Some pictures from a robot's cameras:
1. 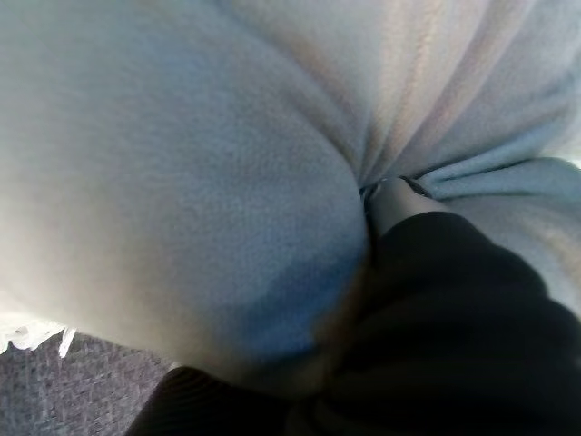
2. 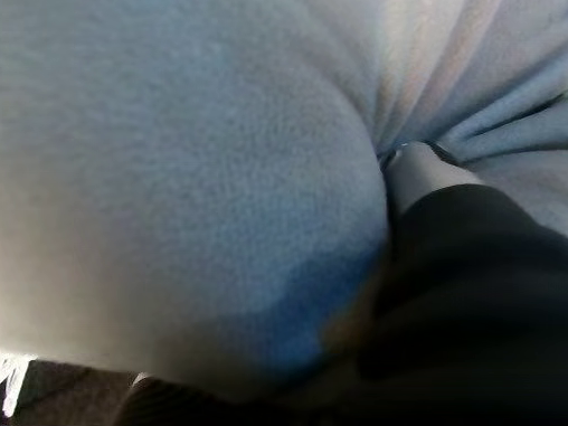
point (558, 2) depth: 9.2 cm
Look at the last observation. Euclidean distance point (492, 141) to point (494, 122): 0.6 cm
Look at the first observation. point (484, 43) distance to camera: 8.9 cm
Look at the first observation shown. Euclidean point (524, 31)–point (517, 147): 3.8 cm
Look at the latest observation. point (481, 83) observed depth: 9.7 cm
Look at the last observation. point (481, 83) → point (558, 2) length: 3.1 cm
